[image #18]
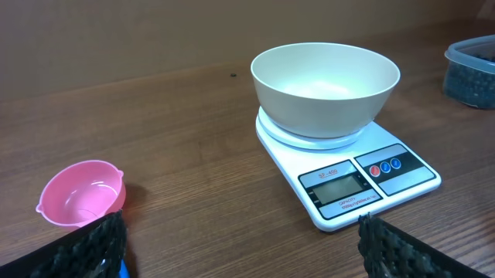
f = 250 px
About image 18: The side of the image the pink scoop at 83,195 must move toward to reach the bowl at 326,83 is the right.
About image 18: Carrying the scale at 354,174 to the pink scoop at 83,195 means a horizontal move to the left in the frame.
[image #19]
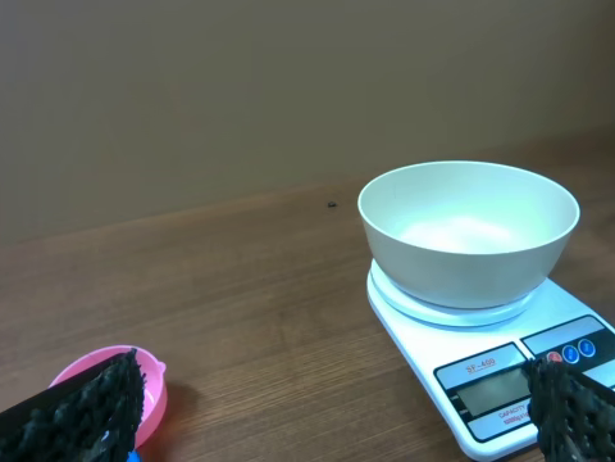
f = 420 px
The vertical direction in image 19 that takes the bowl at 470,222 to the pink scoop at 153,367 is down.
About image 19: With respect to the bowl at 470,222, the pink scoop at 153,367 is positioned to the left in the frame.
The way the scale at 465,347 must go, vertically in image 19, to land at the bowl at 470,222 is up.
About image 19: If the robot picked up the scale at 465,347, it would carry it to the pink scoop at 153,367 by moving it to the left in the frame.
